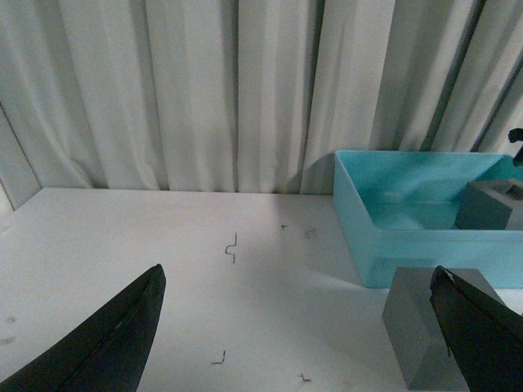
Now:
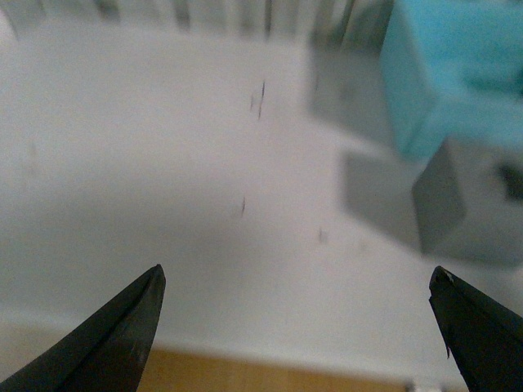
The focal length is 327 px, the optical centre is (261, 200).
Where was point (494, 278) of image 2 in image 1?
out of view
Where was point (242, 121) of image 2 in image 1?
[218, 268]
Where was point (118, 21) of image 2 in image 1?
[106, 191]
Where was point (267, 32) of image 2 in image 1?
[236, 189]
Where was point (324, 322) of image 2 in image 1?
out of view
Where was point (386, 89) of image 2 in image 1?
[342, 228]
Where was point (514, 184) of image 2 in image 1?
hidden
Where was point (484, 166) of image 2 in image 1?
hidden
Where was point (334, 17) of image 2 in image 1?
[290, 174]
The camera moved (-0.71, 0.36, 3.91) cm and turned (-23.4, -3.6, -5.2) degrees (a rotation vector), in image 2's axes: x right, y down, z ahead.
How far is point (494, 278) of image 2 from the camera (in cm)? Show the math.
Match in image 1: out of view, so can't triangulate
Depth by eye: about 31.0 cm
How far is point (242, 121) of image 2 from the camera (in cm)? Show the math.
Match in image 1: (218, 268)
Lens distortion: small
With the camera's turn undone = (218, 268) rotated by (23.4, 3.6, 5.2) degrees = (239, 129)
Shift in y = 129 - 121 = 8 px, too small to triangulate
Depth by eye: about 42.5 cm
